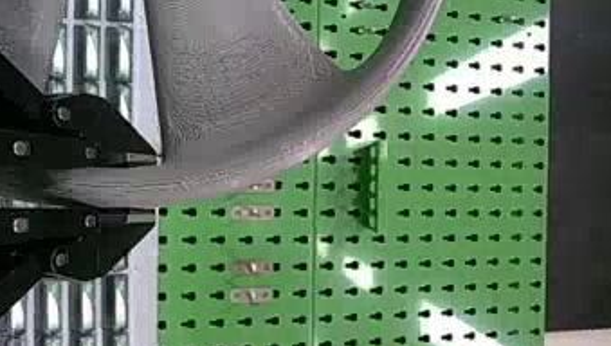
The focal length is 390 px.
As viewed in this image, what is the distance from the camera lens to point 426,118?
0.764 m

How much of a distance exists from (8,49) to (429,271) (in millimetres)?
749

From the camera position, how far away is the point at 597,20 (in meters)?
0.905

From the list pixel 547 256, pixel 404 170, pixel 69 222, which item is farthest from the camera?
pixel 547 256

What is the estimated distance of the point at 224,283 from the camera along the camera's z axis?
69.5cm

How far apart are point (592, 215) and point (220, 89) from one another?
1.034 metres

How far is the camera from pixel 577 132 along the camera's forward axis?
89.2 cm

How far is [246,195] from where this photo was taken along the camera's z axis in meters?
0.706

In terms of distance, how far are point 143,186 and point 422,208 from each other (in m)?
0.695

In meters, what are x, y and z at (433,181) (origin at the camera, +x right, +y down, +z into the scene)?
(0.252, 0.016, 0.761)

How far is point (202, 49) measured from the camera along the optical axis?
148 mm

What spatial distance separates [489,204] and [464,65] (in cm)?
28.4

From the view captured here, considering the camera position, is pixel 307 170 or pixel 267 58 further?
pixel 307 170

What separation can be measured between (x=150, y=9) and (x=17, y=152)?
2.70 inches

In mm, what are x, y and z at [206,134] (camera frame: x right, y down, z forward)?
(-37, -15, 149)

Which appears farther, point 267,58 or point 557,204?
point 557,204

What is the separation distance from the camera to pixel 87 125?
12.2 centimetres

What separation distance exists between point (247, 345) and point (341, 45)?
1.920 ft

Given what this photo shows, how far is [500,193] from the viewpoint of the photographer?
0.781 meters

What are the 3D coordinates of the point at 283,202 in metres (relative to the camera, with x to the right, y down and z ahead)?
(-0.039, 0.055, 0.716)

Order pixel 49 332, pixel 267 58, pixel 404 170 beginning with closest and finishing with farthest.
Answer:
pixel 267 58 < pixel 49 332 < pixel 404 170

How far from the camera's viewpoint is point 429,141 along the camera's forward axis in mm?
763

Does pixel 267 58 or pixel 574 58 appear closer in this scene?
pixel 267 58
